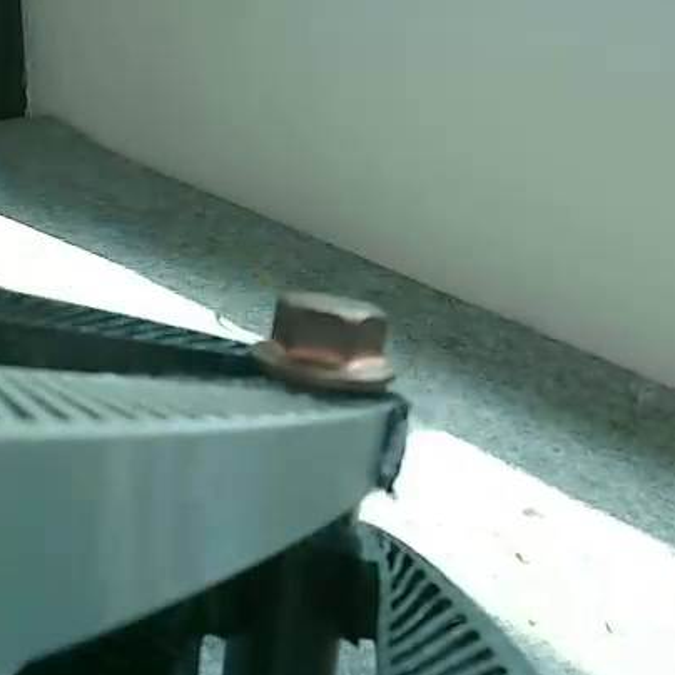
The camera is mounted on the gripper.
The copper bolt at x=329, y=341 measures 0.6 inches across.
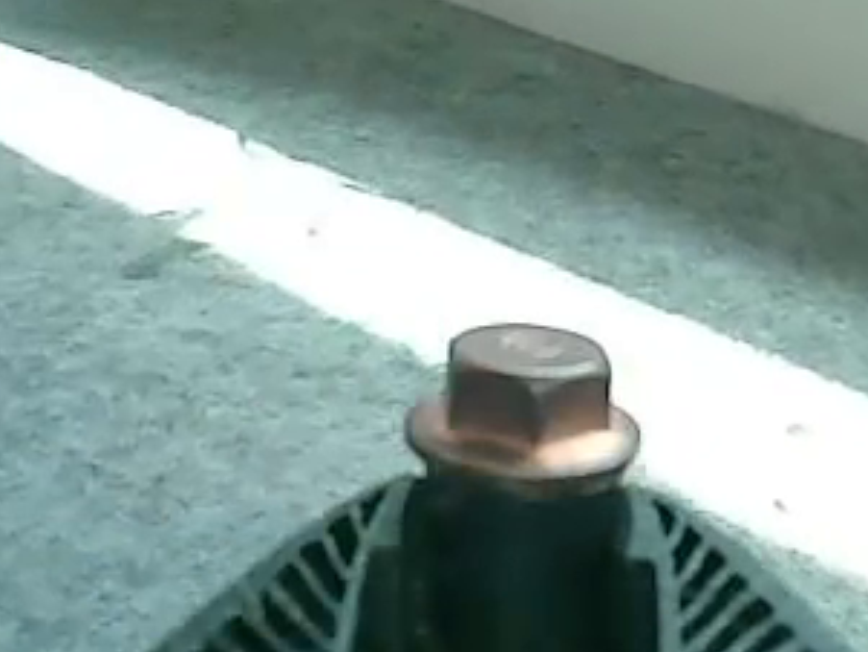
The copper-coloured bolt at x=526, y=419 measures 0.7 inches across.
